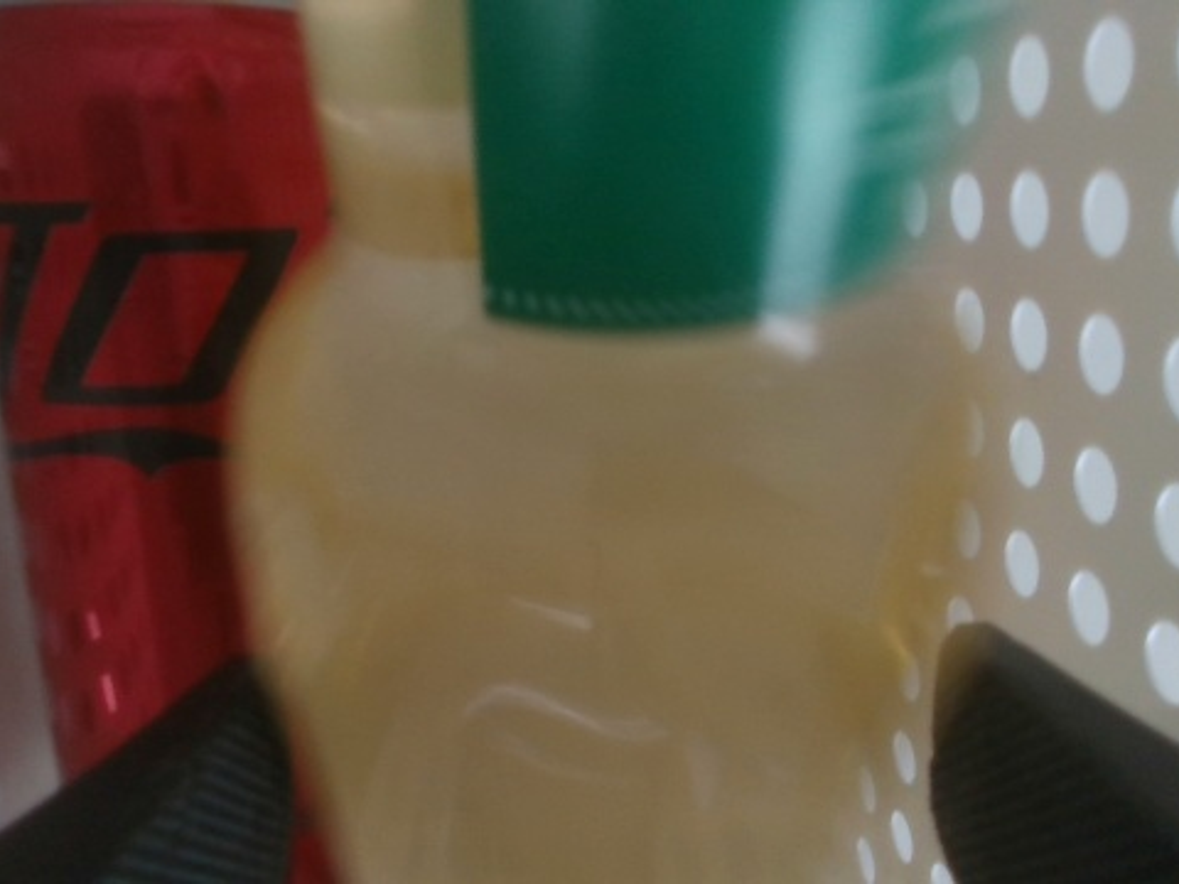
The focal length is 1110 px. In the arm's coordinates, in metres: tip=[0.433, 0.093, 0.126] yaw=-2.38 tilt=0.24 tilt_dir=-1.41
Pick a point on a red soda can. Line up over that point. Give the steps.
Red soda can: at (92, 320)
Spot straight below the gripper: (565, 584)
Offset right in the picture ≈ -0.060 m
Offset up in the picture ≈ 0.044 m
Picture right, in the arm's axes = (cos(yaw), sin(yaw)) = (cos(-2.38), sin(-2.38)) = (-0.724, -0.690)
Picture up, in the arm's axes = (-sin(yaw), cos(yaw)) = (0.690, -0.724)
Move = offset right * picture right + offset up * picture up = -0.060 * (-0.724, -0.690) + 0.044 * (0.690, -0.724) = (0.074, 0.010) m
Target = tip + move = (0.433, 0.093) + (0.074, 0.010) = (0.507, 0.103) m
Length of the move = sqrt(0.074^2 + 0.010^2) = 0.075 m
Lined up before the move (within 0.02 m)? 0.075 >= 0.02, so no
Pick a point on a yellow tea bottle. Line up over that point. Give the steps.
Yellow tea bottle: at (585, 492)
Spot straight below the gripper: (565, 584)
Offset right in the picture ≈ 0.004 m
Offset up in the picture ≈ 0.013 m
Picture right, in the arm's axes = (cos(yaw), sin(yaw)) = (cos(-2.38), sin(-2.38)) = (-0.724, -0.690)
Picture up, in the arm's axes = (-sin(yaw), cos(yaw)) = (0.690, -0.724)
Move = offset right * picture right + offset up * picture up = 0.004 * (-0.724, -0.690) + 0.013 * (0.690, -0.724) = (0.006, -0.012) m
Target = tip + move = (0.433, 0.093) + (0.006, -0.012) = (0.439, 0.081) m
Length of the move = sqrt(0.006^2 + (-0.012)^2) = 0.013 m
Lined up before the move (within 0.02 m)? 0.013 < 0.02, so yes
